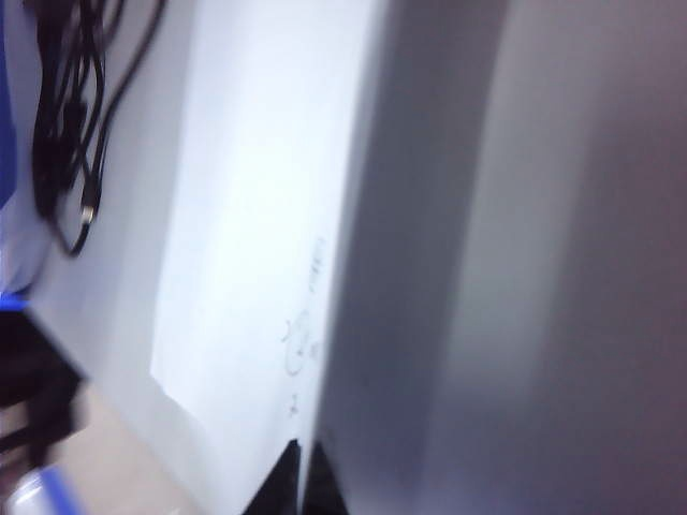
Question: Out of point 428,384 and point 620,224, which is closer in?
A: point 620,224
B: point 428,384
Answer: A: point 620,224

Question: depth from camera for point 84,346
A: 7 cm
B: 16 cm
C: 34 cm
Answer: C: 34 cm

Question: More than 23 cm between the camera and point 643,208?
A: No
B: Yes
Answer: A: No

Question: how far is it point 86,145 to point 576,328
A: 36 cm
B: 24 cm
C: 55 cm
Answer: A: 36 cm

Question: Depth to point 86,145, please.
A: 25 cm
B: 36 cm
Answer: B: 36 cm

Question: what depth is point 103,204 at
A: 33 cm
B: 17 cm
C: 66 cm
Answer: A: 33 cm

